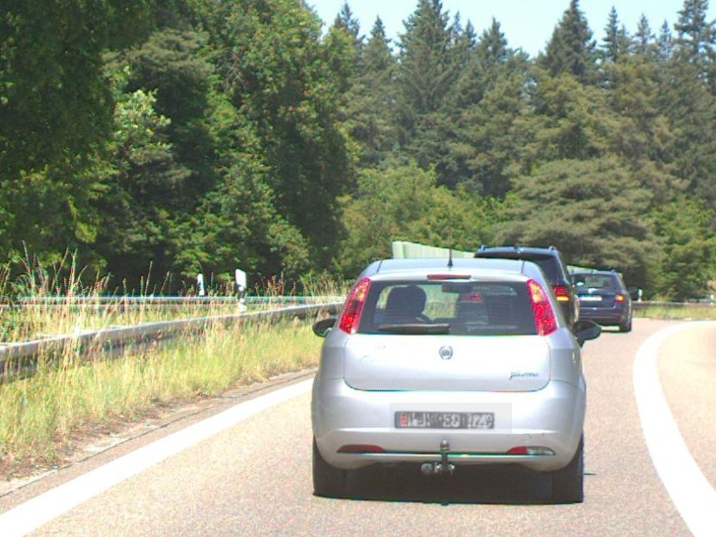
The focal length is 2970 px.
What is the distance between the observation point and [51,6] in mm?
42162

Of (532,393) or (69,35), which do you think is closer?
(532,393)

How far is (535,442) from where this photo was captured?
1680 cm

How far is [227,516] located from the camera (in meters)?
16.8

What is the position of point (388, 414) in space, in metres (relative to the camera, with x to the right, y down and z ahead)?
(0.17, 0.82, 16.82)

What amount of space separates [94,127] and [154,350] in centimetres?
1547

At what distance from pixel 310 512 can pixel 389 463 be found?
25.3 inches

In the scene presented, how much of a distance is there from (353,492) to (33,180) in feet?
85.5

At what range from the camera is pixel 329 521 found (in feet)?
54.8

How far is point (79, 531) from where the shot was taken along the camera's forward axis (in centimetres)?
1581

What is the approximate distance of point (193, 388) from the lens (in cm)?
2851

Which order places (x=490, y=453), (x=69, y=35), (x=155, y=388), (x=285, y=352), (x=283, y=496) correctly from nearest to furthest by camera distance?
(x=490, y=453) < (x=283, y=496) < (x=155, y=388) < (x=285, y=352) < (x=69, y=35)

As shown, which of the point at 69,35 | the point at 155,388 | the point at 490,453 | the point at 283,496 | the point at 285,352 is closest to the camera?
the point at 490,453

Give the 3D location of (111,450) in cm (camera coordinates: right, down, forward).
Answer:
(-182, 134, 2198)

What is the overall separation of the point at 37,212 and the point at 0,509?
1030 inches

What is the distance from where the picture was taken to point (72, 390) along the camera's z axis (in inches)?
893

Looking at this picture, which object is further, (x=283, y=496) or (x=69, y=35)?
(x=69, y=35)

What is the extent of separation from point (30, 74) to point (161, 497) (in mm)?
24418

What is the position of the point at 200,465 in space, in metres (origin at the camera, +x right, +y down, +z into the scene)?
(-1.10, 1.36, 20.64)

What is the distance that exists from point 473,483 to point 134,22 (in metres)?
27.0

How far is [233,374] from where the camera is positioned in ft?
101

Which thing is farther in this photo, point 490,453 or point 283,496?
point 283,496

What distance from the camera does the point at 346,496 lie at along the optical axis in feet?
56.2
